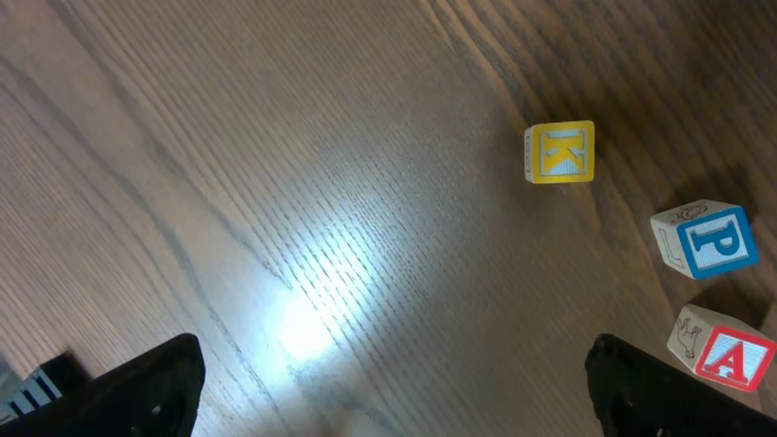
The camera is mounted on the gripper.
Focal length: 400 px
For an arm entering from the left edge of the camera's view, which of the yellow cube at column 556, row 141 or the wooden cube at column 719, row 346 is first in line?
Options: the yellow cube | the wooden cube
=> the yellow cube
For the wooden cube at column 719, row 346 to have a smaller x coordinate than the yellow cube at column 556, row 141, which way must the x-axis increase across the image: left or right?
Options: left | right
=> left
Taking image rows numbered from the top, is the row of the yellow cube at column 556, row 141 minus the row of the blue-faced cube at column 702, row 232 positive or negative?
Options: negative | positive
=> negative
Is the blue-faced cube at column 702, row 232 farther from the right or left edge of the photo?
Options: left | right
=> left
